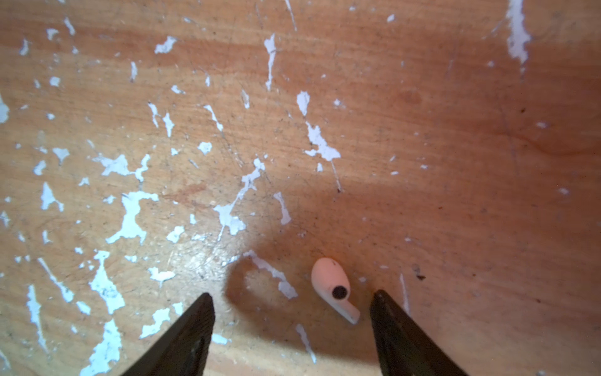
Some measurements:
Tell me how long the cream-white earbud at pixel <330, 282> is, end to end.
A: 0.032m
B: 0.018m
=> A
How far back from the lens is the cream-white earbud at pixel <330, 282>?
A: 0.156m
B: 0.517m
C: 0.085m
D: 0.284m
=> C
